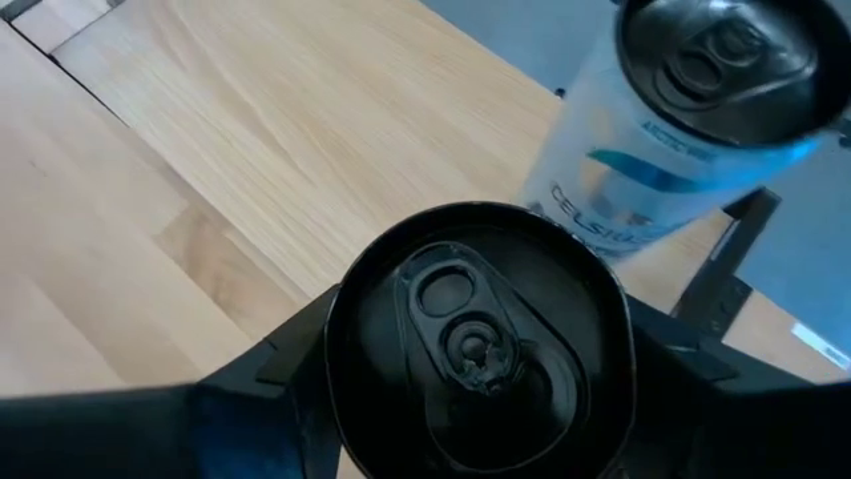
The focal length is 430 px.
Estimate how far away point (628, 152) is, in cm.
10.3
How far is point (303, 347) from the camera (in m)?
0.074
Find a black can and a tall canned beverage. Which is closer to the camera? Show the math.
Black can: pixel (480, 357), depth ≈ 7.1 cm
Tall canned beverage: pixel (710, 91), depth ≈ 9.1 cm
Depths: 7.1 < 9.1
Answer: black can
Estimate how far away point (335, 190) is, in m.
0.254
